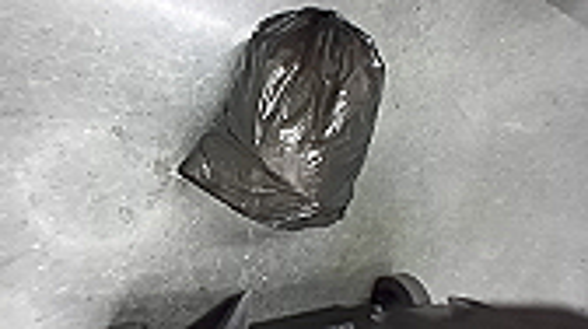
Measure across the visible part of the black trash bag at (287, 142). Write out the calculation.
Physical size ≈ 32.1 cm
Endpoints: (249, 214), (349, 25)
Size in the image = √((349 − 249)² + (214 − 25)²) = 214 px
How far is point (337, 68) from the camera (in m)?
0.458
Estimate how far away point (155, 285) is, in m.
0.580
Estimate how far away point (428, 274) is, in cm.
90.4
